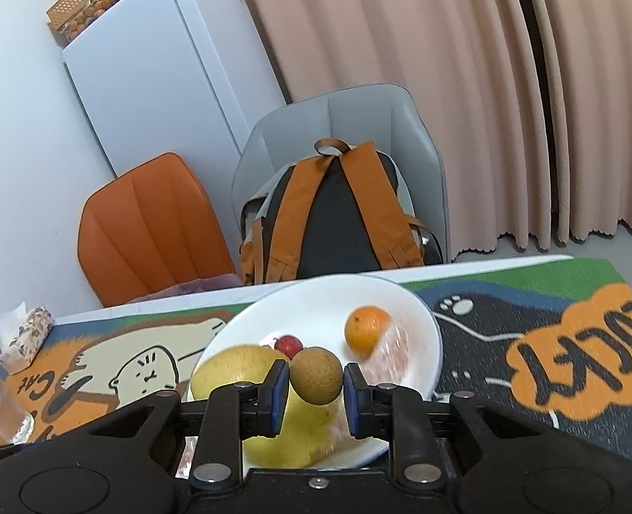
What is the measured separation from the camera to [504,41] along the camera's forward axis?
3.239 feet

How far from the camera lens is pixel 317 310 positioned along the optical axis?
1.113ft

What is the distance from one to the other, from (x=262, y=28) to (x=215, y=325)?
124.5cm

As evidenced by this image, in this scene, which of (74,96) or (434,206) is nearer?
(434,206)

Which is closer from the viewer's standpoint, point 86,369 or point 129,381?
point 129,381

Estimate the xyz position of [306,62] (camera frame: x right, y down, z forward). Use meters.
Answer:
(-0.036, -0.758, 1.245)

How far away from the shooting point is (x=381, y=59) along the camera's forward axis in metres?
1.194

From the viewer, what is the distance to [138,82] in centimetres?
91.2

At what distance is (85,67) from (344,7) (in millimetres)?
933

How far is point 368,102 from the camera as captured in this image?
684 mm

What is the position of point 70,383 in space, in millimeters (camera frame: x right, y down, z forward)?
(-361, 177, 410)

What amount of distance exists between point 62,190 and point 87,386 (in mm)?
828

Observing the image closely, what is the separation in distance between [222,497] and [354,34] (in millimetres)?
1416

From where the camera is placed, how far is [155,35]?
825mm

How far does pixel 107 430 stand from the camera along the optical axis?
69 mm

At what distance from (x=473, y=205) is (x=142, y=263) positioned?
1.281 meters

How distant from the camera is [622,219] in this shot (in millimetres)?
1285

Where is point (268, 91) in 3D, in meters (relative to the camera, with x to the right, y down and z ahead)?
(-0.168, -0.599, 1.186)

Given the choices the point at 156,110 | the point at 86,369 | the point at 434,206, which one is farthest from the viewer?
the point at 156,110

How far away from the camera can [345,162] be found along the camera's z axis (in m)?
0.659

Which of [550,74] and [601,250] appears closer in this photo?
[550,74]

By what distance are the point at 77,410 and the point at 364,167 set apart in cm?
59.6

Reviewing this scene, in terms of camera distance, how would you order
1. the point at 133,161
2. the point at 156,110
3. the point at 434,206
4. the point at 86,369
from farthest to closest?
the point at 133,161 → the point at 156,110 → the point at 434,206 → the point at 86,369
